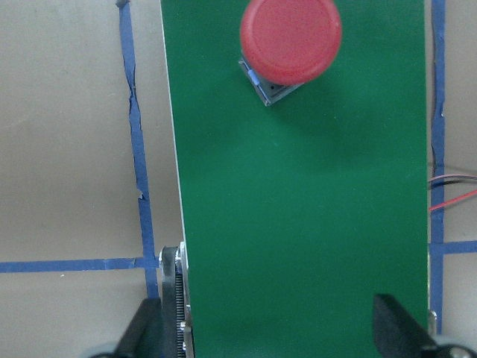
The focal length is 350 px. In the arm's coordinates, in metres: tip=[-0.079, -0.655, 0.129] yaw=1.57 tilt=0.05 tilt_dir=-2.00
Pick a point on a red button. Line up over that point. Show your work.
Red button: pixel (291, 37)
Spot straight below the gripper: (263, 262)
Error right in the image: about 0.012 m
Error up in the image: about 0.115 m
Image right, in the arm's axes = (cos(yaw), sin(yaw)) = (cos(1.57), sin(1.57)) = (0.001, 1.000)
Image up, in the arm's axes = (-sin(yaw), cos(yaw)) = (-1.000, 0.001)
Move = error right * image right + error up * image up = 0.012 * (0.001, 1.000) + 0.115 * (-1.000, 0.001) = (-0.115, 0.012) m
Goal = tip + move = (-0.079, -0.655) + (-0.115, 0.012) = (-0.194, -0.643) m
Length of the move = sqrt((-0.115)^2 + 0.012^2) = 0.116 m
Lined up before the move (within 0.02 m)? 0.116 >= 0.02, so no
